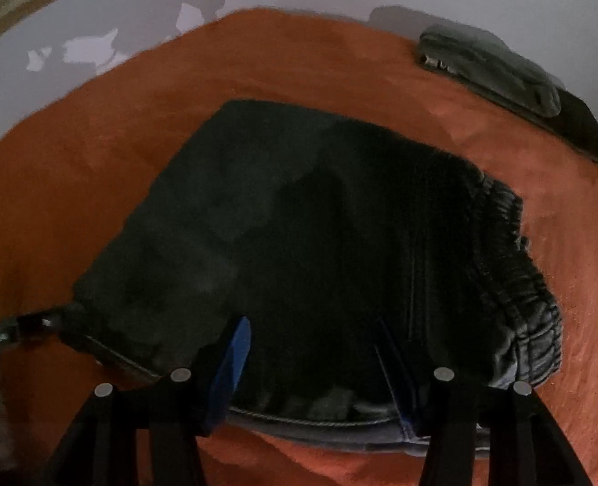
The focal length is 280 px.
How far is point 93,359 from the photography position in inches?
7.01

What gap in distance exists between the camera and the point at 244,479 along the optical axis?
0.12 metres

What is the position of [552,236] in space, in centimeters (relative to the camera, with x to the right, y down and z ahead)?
(36.1, -1.1, 27.5)

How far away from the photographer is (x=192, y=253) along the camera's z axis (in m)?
0.16

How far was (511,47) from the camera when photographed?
0.67 metres

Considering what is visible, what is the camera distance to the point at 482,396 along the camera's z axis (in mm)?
62

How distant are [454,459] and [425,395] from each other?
0.03 m

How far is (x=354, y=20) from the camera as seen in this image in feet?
3.07

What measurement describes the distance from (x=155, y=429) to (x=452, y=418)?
0.252ft

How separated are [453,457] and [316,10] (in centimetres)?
145.7

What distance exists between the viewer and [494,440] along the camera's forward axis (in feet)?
0.17

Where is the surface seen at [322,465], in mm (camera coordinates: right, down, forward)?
(13, 142, 136)

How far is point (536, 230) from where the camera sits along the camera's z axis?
27.9 cm

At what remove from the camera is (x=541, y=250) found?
0.26 metres

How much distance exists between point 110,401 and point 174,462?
3.3 centimetres

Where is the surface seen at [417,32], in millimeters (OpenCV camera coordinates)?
(489, -907, 859)
